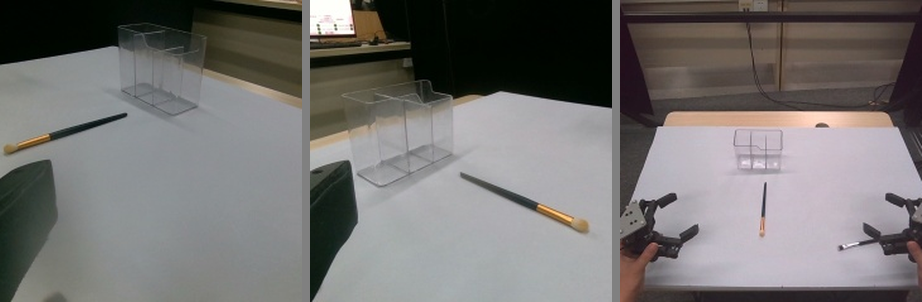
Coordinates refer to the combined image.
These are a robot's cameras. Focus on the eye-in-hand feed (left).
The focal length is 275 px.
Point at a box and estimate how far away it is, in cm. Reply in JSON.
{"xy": [161, 67], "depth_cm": 35.9}
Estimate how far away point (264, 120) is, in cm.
38.1
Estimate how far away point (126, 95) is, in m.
0.44
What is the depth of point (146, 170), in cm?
27.7
